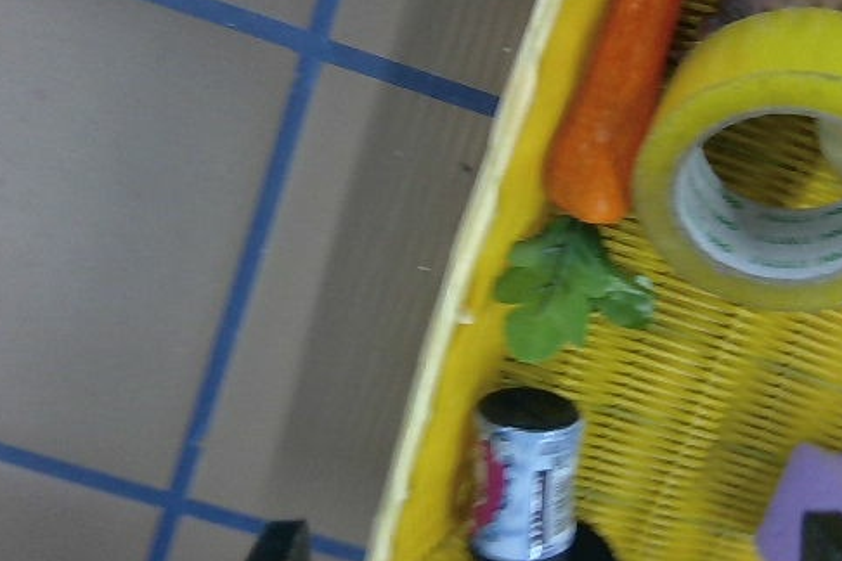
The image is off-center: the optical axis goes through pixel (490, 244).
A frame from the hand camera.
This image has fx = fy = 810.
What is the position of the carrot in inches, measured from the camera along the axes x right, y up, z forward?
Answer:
(1.7, 1.6, 13.1)
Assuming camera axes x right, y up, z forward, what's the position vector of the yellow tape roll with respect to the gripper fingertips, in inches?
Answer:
(4.0, 4.7, 4.5)
